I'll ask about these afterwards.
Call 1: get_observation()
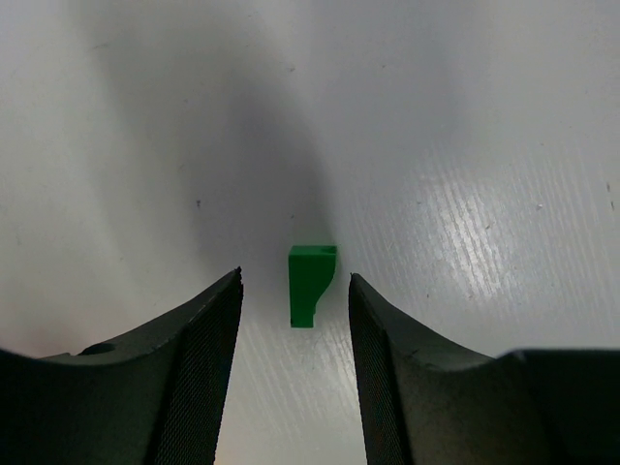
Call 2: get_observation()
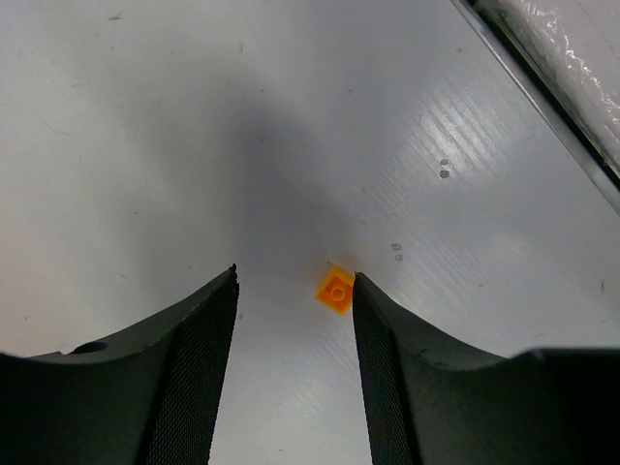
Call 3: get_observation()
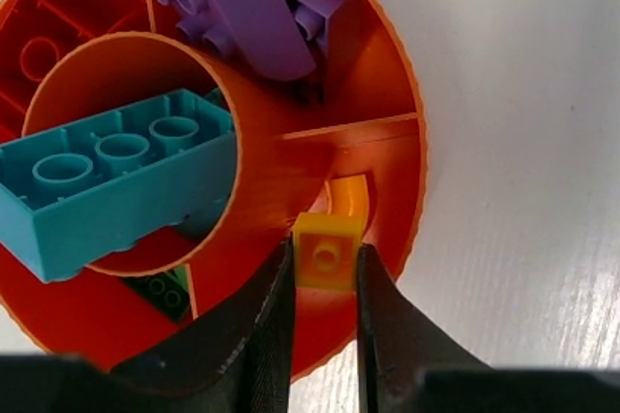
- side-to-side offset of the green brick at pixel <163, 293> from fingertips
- Left 2.6 inches
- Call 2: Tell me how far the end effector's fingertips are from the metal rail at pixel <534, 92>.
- About 5.0 inches
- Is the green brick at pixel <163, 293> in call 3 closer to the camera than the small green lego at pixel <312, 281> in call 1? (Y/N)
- N
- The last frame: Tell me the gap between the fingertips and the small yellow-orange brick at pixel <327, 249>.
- About 0.2 inches
